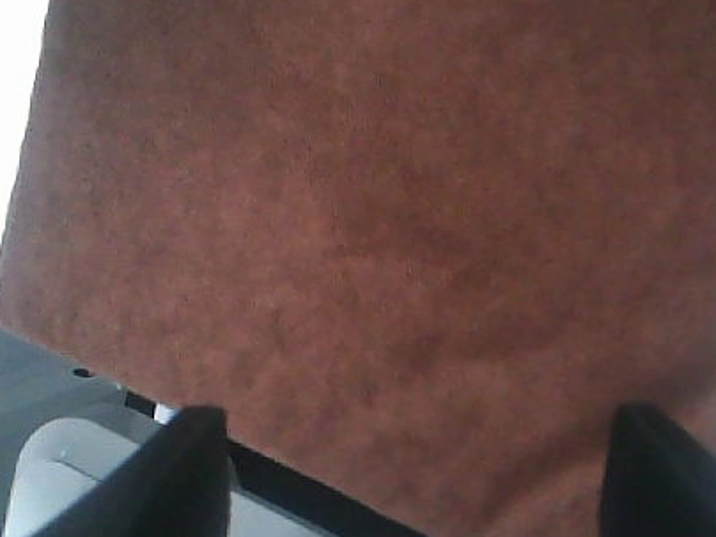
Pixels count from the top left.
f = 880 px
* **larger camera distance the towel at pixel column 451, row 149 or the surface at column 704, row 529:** towel at pixel column 451, row 149
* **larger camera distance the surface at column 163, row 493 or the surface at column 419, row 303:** surface at column 419, row 303
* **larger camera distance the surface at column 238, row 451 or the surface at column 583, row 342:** surface at column 238, row 451
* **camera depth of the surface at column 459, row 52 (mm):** 281
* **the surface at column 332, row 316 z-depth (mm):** 314
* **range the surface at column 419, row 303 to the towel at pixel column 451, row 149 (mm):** 53
